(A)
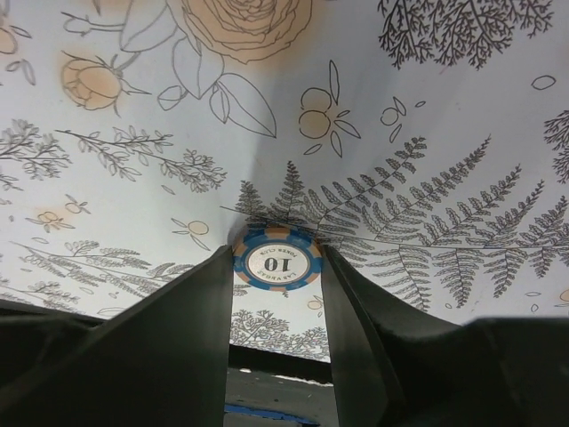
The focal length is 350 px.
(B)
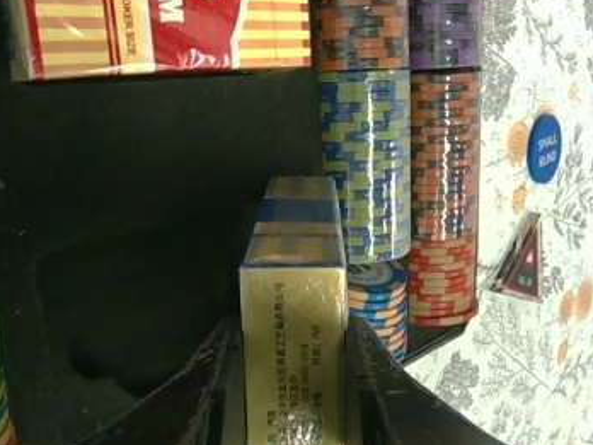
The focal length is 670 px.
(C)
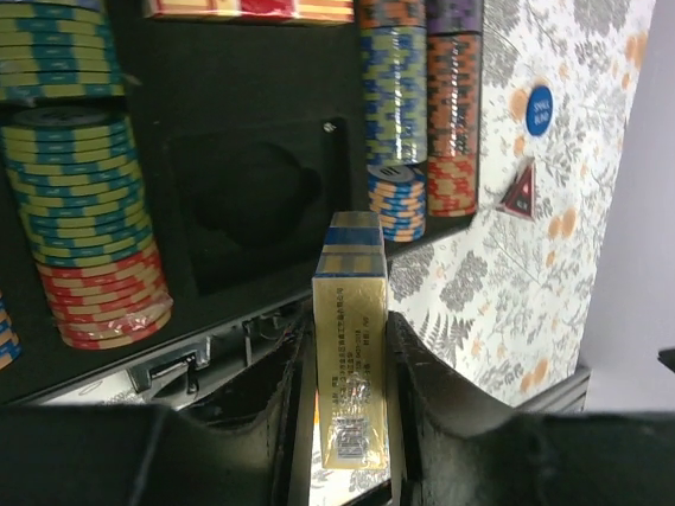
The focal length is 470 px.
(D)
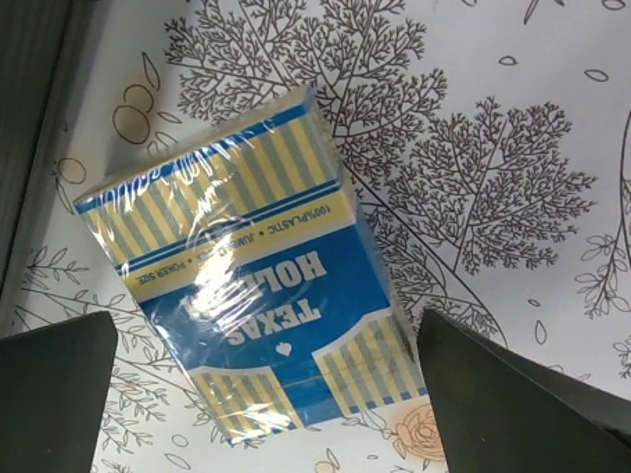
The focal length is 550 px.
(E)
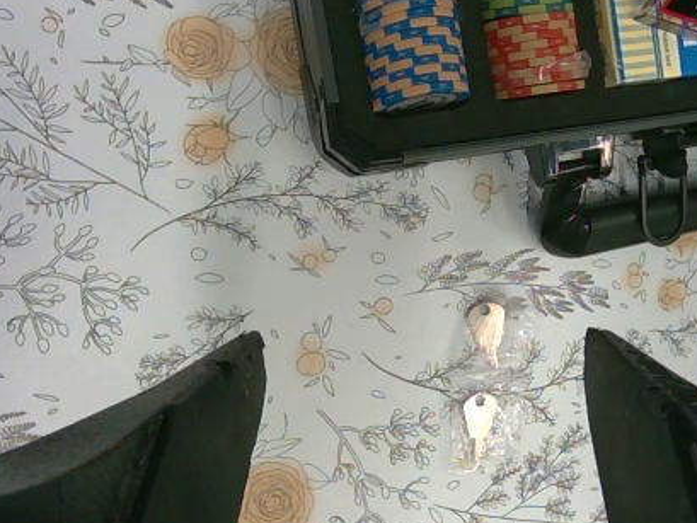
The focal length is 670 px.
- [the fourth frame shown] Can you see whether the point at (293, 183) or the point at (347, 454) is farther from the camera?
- The point at (347, 454)
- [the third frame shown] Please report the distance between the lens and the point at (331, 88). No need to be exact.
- 22 centimetres
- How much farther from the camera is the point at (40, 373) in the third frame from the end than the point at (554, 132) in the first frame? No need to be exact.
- 5 centimetres
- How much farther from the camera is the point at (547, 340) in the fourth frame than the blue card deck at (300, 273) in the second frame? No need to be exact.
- 4 centimetres
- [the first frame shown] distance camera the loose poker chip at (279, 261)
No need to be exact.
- 15 centimetres
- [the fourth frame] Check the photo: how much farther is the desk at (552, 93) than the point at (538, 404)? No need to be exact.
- 5 centimetres
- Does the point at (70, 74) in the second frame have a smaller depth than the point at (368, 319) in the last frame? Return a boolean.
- True
